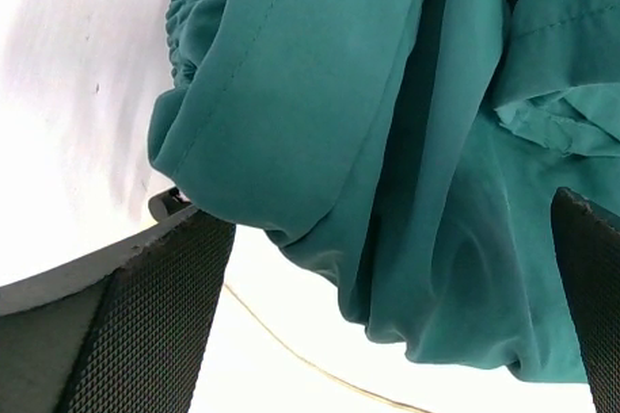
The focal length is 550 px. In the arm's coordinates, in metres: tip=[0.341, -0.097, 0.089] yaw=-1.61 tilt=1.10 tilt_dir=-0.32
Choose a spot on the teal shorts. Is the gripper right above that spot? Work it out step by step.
Teal shorts: pixel (406, 38)
Spot straight below the gripper: (384, 204)
Offset right in the picture ~ -0.005 m, after correcting for the viewing angle (in raw pixels, the point is right of the landing spot)
Offset up in the picture ~ 0.040 m
Picture right, in the arm's axes = (cos(yaw), sin(yaw)) = (cos(-1.61), sin(-1.61)) = (-0.039, -0.999)
Picture up, in the arm's axes = (-sin(yaw), cos(yaw)) = (0.999, -0.039)
Move = offset right * picture right + offset up * picture up = -0.005 * (-0.039, -0.999) + 0.040 * (0.999, -0.039) = (0.040, 0.003) m
New position = tip + move = (0.341, -0.097) + (0.040, 0.003) = (0.381, -0.094) m
Length of the move = sqrt(0.040**2 + 0.003**2) = 0.040 m
Lined up (within 0.02 m)? 0.040 >= 0.02, so no
